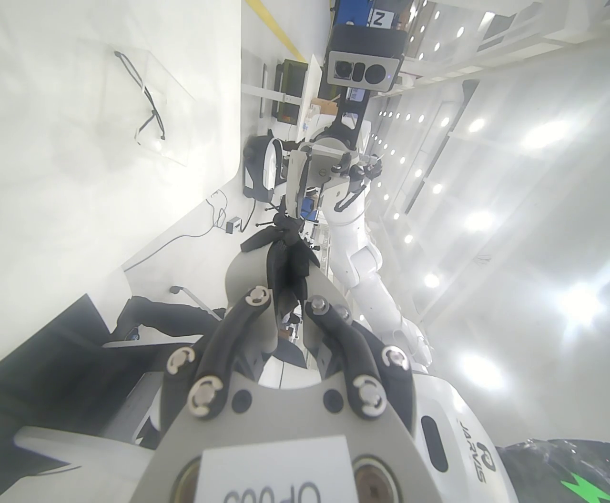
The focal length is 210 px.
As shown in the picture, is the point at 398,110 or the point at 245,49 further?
the point at 398,110

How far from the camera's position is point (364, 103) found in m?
0.24

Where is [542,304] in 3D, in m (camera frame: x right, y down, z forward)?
(3.646, 0.794, 3.114)

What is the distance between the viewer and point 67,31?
18.1 cm

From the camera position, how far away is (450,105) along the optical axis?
4919 millimetres

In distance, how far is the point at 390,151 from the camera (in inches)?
244.24

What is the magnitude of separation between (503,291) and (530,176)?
6.321 ft

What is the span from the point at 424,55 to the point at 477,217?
412.3cm

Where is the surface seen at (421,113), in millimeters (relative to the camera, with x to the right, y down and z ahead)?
(3319, -3542, 5524)

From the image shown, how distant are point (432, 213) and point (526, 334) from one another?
273.8 centimetres

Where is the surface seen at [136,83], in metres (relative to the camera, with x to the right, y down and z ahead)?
(-0.186, -0.197, 0.252)

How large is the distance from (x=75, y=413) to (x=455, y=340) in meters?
5.29

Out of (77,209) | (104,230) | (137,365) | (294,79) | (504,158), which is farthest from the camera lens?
(504,158)

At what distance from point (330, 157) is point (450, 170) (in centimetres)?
587.9

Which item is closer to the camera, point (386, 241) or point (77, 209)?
point (77, 209)

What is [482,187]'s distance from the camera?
4.05 metres

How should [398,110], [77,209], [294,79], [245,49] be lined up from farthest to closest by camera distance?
[398,110] > [294,79] > [245,49] > [77,209]

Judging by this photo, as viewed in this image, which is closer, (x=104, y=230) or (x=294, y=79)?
(x=104, y=230)

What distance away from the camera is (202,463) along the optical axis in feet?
0.16

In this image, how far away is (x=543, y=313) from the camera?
10.140 feet

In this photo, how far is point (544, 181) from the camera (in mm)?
3284

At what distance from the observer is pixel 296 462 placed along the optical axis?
0.158 ft

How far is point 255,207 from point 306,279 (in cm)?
303.9
